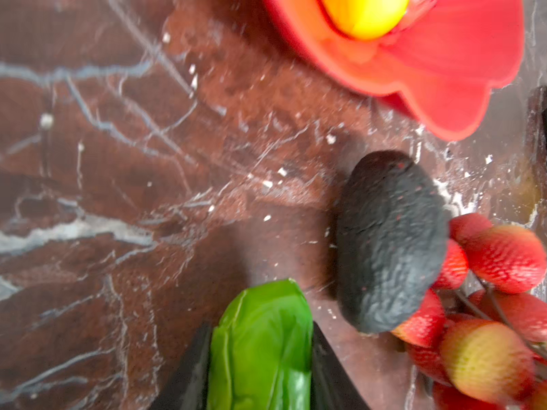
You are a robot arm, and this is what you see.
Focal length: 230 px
<question>Estimate depth: the spot at <352, 96>. Tell me briefly.</question>
<answer>The camera is 15.9 cm from the spot at <352, 96>.</answer>
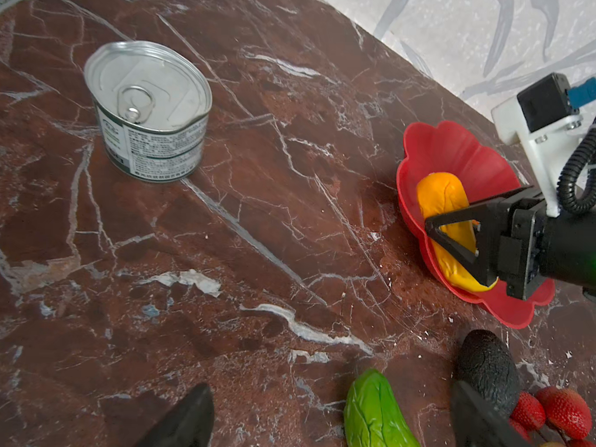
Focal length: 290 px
<question>Estimate depth: the spot at <144, 223>. Tell me briefly.</question>
<answer>The camera is 24.3 cm from the spot at <144, 223>.</answer>
